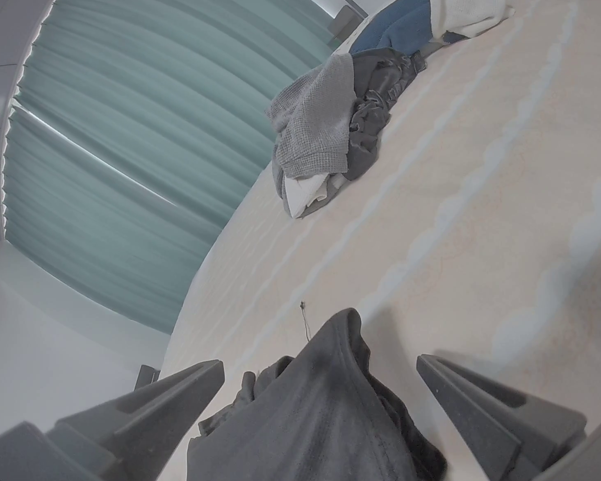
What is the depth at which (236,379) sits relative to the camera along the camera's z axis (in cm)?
23.2

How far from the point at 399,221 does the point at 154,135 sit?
168.4 cm

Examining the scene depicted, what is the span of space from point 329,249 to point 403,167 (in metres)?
0.11

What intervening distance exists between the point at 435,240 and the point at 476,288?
0.138 ft

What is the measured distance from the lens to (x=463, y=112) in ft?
0.47

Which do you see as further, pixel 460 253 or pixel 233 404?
pixel 233 404

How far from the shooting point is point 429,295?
105 mm

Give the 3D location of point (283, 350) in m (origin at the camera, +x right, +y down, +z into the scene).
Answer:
(-0.017, 0.104, 0.187)

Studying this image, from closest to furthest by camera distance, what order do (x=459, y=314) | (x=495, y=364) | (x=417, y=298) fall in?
(x=495, y=364)
(x=459, y=314)
(x=417, y=298)

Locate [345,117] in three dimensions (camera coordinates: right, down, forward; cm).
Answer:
(5.6, -15.8, 25.1)

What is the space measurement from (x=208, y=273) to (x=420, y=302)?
0.93 m

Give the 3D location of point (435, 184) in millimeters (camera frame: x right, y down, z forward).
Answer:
(100, -43, 139)

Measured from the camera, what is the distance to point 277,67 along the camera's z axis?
1.16m

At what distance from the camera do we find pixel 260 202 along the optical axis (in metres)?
0.70

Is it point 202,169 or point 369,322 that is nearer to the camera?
point 369,322

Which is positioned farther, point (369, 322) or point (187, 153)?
point (187, 153)

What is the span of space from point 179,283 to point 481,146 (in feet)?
7.34

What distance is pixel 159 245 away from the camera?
65.26 inches

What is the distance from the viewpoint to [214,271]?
0.78 m

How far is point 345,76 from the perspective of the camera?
0.25 metres

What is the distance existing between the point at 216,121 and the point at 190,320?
3.985 feet

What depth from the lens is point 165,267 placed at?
69.75 inches

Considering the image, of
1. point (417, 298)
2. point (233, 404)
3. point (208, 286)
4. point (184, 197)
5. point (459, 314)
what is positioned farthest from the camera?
point (184, 197)
